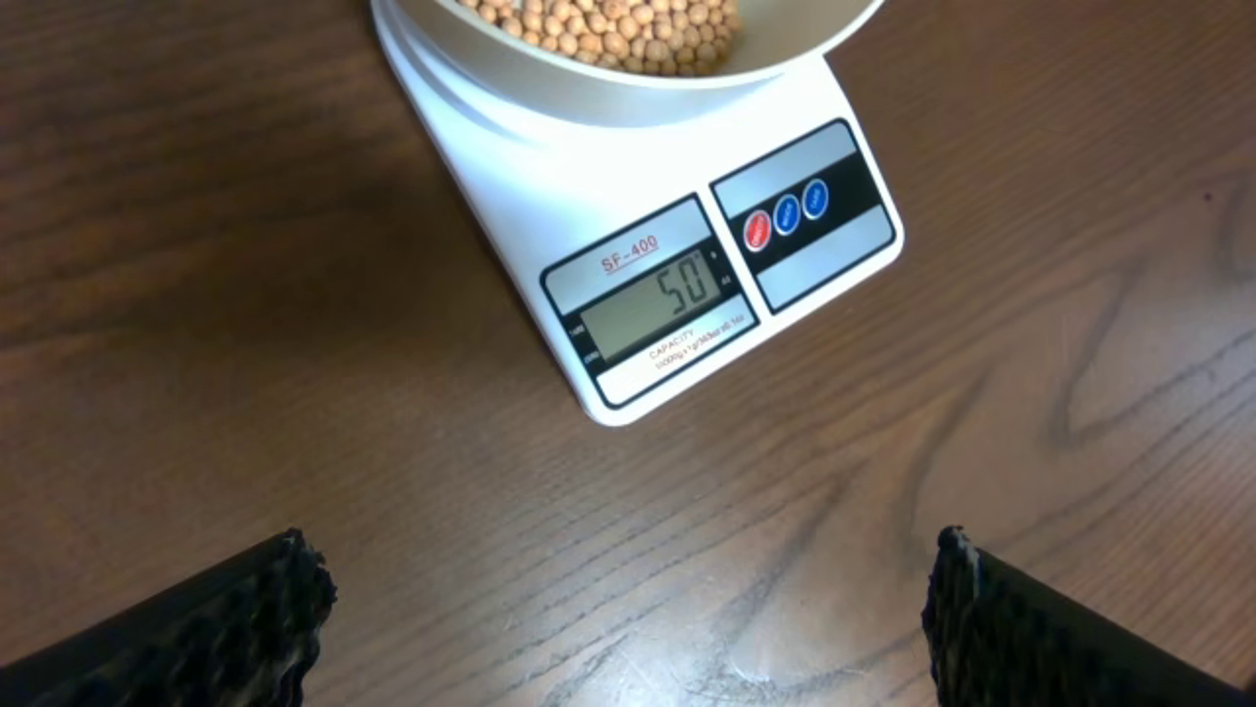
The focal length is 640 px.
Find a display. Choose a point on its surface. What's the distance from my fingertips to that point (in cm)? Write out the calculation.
Where the fingertips would meet: at (626, 580), depth ≈ 9.5 cm
Display: at (678, 291), depth ≈ 23.1 cm
Ahead = object depth - fingertip depth = 23.1 - 9.5 = 13.6 cm
Right of the fingertips ≈ 1.7 cm
Down from the fingertips ≈ -5.6 cm
Total distance = sqrt(ahead^2 + right^2 + down^2) = sqrt(13.6^2 + 1.7^2 + (-5.6)^2) = 14.8 cm
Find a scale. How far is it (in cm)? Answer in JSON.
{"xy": [681, 232], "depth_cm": 23.2}
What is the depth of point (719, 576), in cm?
24.1
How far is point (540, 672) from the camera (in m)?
0.22
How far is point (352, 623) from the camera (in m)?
0.21
